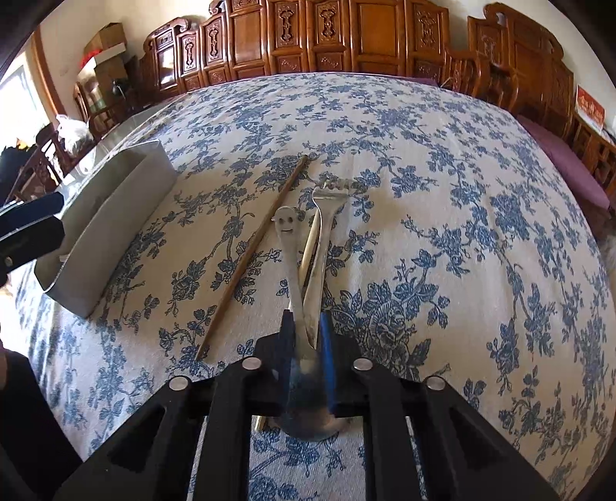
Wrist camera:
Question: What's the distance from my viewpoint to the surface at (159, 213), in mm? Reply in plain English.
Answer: The depth of the surface at (159, 213) is 215 mm.

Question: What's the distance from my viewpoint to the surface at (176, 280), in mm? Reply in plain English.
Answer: The depth of the surface at (176, 280) is 164 mm.

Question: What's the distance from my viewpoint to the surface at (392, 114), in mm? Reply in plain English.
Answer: The depth of the surface at (392, 114) is 290 mm.

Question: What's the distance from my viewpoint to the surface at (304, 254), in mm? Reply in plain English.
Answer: The depth of the surface at (304, 254) is 158 mm.

